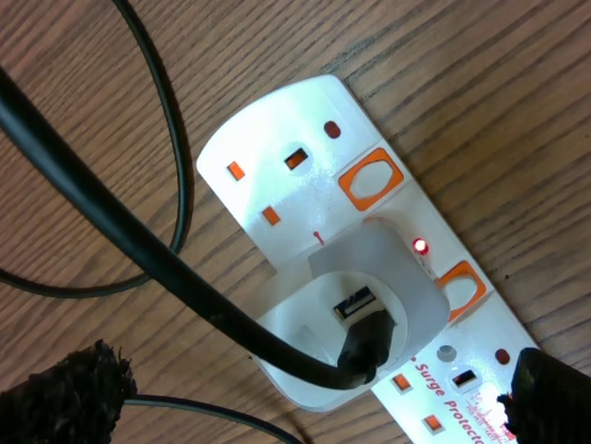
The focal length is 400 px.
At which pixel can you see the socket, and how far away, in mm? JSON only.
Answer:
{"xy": [301, 122], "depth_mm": 149}

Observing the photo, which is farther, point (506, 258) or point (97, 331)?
point (97, 331)

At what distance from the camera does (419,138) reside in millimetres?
165

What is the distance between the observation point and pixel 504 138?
15.7 centimetres

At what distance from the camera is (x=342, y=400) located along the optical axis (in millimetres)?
137

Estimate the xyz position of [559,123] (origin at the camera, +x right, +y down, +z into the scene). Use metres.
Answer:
(0.105, -0.039, 0.151)

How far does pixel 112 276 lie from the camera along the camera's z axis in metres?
0.216

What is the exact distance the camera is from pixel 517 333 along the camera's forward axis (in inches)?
5.96

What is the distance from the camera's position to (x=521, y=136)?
15.5 cm

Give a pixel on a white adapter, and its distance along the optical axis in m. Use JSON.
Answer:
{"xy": [301, 313], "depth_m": 0.129}

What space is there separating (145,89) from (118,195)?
0.054 meters

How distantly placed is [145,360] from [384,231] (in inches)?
6.44

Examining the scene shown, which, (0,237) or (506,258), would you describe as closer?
(506,258)

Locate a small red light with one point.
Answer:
(422, 246)

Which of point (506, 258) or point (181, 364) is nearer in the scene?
point (506, 258)

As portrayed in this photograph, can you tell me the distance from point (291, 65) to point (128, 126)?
0.084 m

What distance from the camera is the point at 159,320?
0.708 feet

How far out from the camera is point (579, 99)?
0.484ft

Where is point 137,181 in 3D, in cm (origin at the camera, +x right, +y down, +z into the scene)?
(-7.7, -2.0, 20.1)
